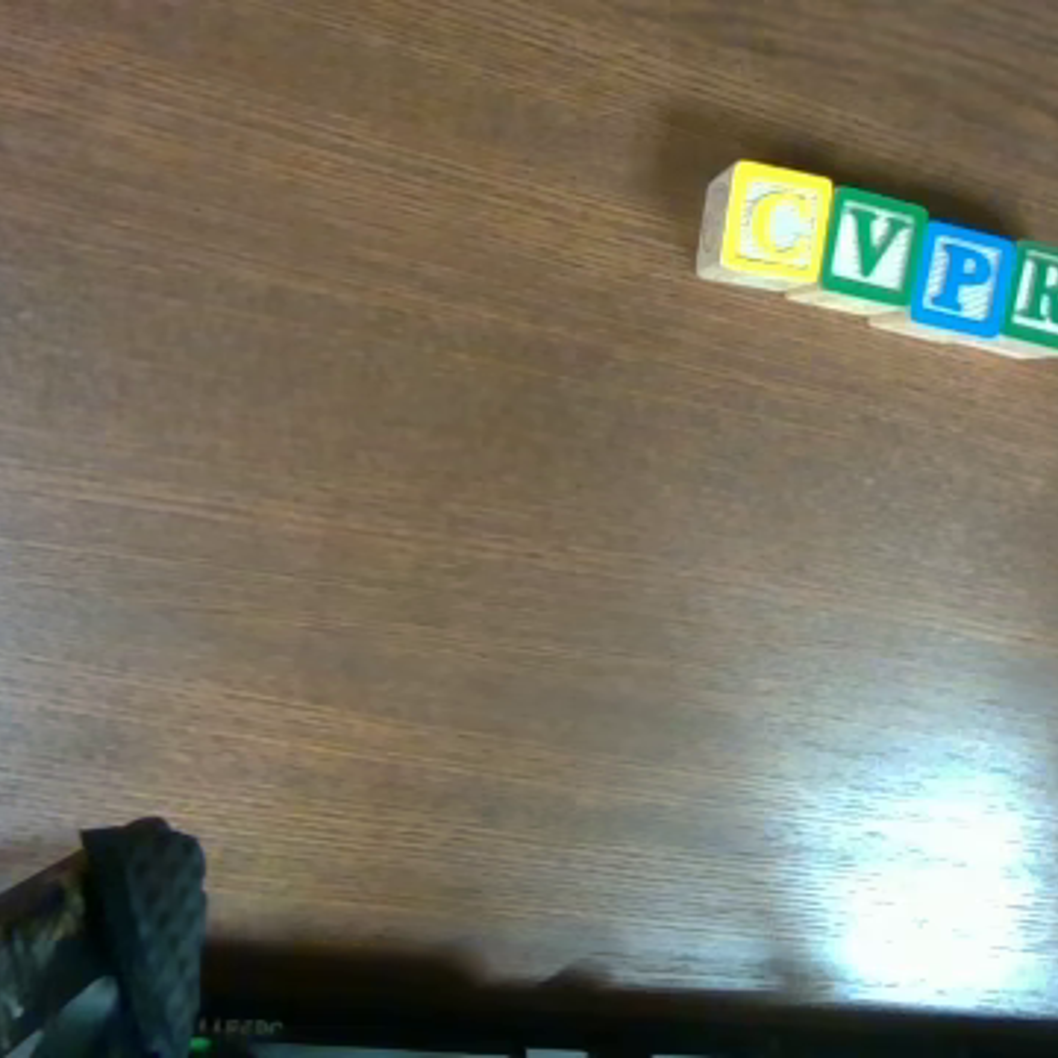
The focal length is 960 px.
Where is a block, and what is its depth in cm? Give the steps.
Location: (765, 204)
Opposite edges: (755, 287), (773, 168)
Size in pixels = sqrt((773 - 755)^2 + (287 - 168)^2) = 120 px
Real size ≈ 3.3 cm
Distance from the camera = focal length * real size / size in pixels = 960 * 3.3 / 120 = 26.4 cm
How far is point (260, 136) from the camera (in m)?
0.27
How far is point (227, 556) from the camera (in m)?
0.28
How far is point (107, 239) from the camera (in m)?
0.26
